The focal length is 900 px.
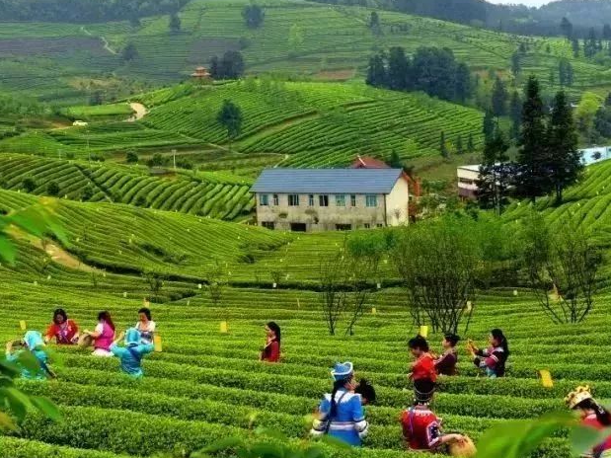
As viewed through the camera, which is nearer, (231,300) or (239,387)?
(239,387)

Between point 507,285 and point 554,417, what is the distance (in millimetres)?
40082

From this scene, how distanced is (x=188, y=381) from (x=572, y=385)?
6156 mm

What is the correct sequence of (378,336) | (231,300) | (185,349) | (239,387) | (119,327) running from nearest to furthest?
(239,387)
(185,349)
(378,336)
(119,327)
(231,300)

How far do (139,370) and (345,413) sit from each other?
5882 mm

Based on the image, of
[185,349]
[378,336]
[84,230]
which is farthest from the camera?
[84,230]

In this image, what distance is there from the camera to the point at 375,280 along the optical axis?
145ft

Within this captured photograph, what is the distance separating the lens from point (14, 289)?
37.5m

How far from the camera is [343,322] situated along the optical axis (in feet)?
100

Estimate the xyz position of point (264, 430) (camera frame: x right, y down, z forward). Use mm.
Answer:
(-155, 755, 3343)

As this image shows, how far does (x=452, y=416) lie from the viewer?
12208 mm

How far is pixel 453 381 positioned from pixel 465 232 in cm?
1916

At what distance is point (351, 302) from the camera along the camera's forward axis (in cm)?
3964

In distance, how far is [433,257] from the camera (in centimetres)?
2496

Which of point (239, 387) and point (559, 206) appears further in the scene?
point (559, 206)

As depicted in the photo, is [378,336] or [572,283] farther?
[572,283]

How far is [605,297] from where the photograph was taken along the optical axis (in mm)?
31662

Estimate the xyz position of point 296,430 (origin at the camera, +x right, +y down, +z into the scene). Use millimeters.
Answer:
(-109, 2515, 11118)

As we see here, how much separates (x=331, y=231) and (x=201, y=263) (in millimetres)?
22513

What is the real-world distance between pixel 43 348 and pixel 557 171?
193 ft

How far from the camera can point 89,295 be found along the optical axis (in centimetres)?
4126

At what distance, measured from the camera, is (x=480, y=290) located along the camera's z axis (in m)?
40.5

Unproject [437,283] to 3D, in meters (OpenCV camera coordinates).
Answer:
(3.68, 1.52, 24.76)
